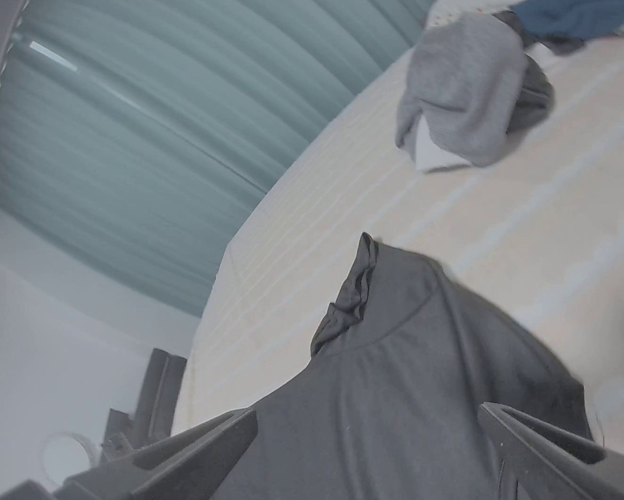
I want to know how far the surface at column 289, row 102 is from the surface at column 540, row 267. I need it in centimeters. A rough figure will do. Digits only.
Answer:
145
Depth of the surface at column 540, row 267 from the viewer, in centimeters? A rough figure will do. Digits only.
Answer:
13
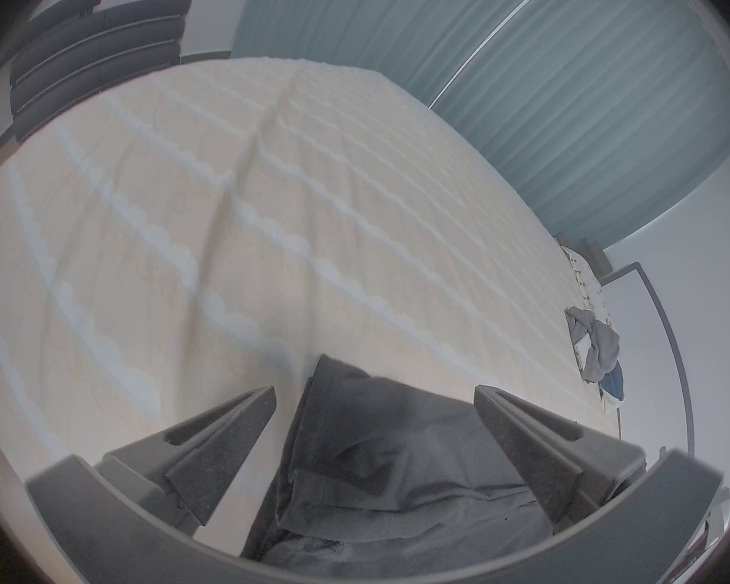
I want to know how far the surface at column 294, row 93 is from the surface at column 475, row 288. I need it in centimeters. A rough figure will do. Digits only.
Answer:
45
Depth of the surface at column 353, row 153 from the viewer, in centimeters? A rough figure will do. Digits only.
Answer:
28
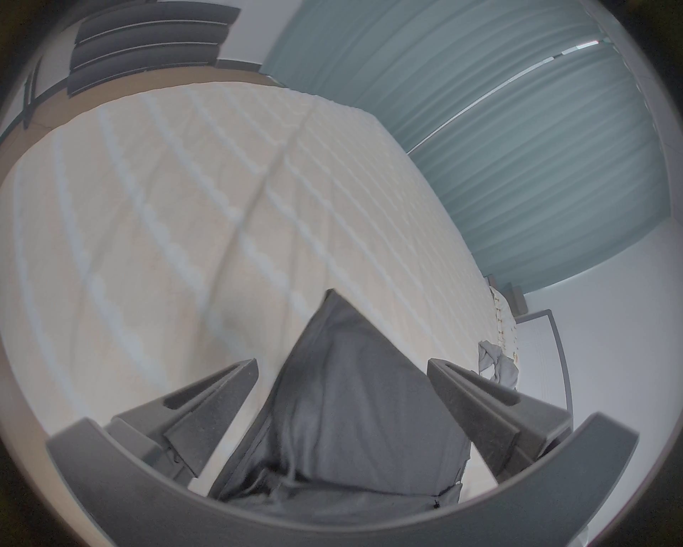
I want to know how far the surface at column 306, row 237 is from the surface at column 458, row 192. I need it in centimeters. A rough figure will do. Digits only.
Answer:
144
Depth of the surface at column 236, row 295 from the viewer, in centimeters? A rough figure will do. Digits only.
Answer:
16
